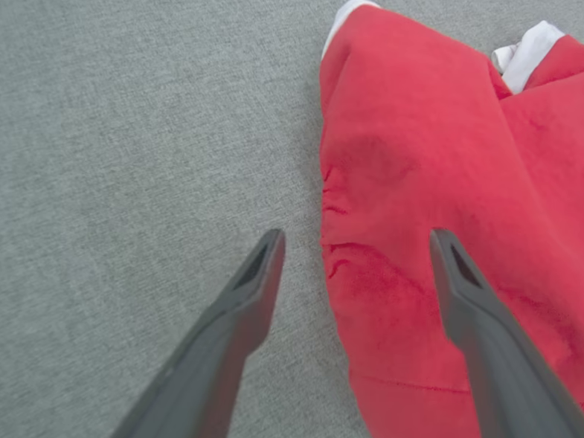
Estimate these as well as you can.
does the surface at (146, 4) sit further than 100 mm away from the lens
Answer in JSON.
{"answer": true}
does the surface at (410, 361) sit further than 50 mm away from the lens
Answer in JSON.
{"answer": true}
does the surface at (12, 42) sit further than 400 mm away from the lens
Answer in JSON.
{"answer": false}
